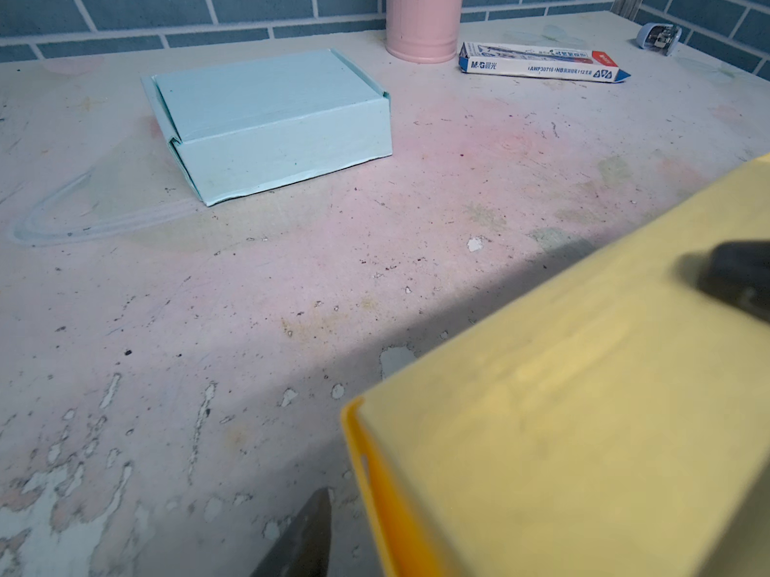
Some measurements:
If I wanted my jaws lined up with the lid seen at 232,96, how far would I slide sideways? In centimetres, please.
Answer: 13.0 centimetres to the left
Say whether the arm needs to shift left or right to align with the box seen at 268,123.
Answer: left
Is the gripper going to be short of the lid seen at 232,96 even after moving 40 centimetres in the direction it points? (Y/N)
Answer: N
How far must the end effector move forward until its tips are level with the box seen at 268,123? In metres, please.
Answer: 0.190 metres
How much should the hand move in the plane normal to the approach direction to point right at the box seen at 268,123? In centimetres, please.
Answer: 9.7 centimetres to the left / 9.6 centimetres up
